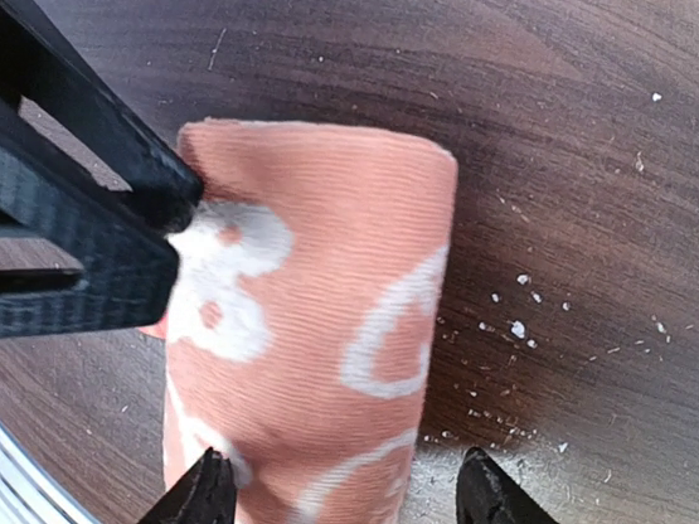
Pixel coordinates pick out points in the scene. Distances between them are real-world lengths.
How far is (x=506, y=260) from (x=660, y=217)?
0.180ft

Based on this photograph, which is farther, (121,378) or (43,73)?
(121,378)

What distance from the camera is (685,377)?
109 mm

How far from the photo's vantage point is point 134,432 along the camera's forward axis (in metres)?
0.163

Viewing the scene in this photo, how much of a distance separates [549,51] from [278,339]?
122 millimetres

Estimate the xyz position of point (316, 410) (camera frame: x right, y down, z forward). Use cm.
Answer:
(-0.7, 3.2, 8.8)

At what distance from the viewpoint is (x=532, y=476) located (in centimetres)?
12.3

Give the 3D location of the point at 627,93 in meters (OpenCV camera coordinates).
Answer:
(0.092, -0.054, 0.112)

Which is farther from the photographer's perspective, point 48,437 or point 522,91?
point 48,437

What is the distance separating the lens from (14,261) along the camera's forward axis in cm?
18.5

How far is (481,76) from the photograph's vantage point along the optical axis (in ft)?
0.410

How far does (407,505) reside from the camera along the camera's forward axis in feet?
0.440

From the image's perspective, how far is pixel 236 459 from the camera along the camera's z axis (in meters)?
0.094

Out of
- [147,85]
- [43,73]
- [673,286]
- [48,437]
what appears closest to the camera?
[43,73]

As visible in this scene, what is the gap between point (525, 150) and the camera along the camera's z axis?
12.2 centimetres

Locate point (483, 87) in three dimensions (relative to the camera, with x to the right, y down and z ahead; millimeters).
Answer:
(43, -56, 125)

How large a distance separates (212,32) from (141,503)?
21.4 centimetres

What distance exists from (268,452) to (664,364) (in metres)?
0.124

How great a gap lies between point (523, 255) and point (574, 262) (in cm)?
1.7

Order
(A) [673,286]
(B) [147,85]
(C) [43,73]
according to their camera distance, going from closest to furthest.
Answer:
(C) [43,73]
(A) [673,286]
(B) [147,85]

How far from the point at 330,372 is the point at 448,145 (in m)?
0.080

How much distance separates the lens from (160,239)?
0.201 feet

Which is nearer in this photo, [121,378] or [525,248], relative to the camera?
[525,248]
